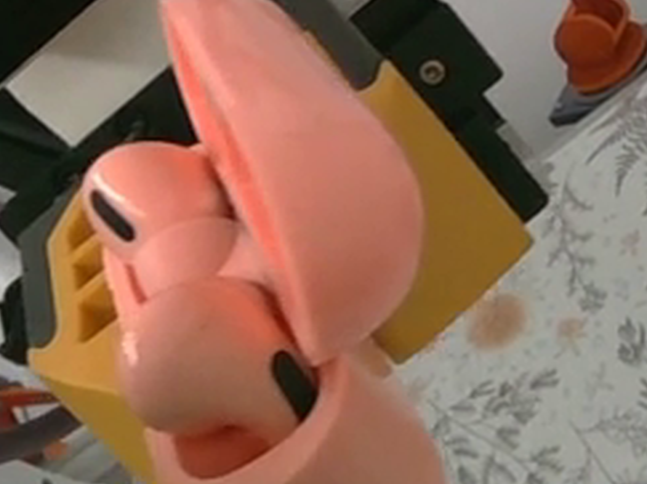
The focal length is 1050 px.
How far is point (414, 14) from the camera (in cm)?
20.7
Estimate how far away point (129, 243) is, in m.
0.123
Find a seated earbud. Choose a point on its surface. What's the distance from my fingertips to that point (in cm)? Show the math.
Where the fingertips would meet: pixel (336, 478), depth ≈ 9.4 cm
Seated earbud: pixel (211, 363), depth ≈ 9.7 cm
Ahead = object depth − fingertip depth = 9.7 − 9.4 = 0.3 cm
Right of the fingertips ≈ -1.2 cm
Down from the fingertips ≈ -1.0 cm
Straight-line distance = √(ahead² + right² + down²) = √(0.3² + (-1.2)² + (-1.0)²) = 1.6 cm
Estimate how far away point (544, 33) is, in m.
0.778
